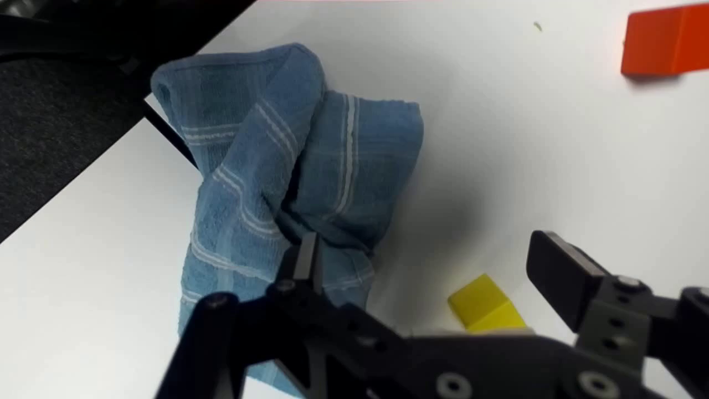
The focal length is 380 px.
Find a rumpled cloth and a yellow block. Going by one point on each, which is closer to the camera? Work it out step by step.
Rumpled cloth: pixel (248, 190), depth ≈ 24.5 cm
Yellow block: pixel (482, 304), depth ≈ 36.1 cm
Compare the depths: 24.5 < 36.1
Closer to the camera: rumpled cloth
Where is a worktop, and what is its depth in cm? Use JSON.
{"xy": [532, 154], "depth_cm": 35.9}
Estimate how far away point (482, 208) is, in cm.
37.0
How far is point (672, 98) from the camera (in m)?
0.362
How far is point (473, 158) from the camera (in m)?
0.351
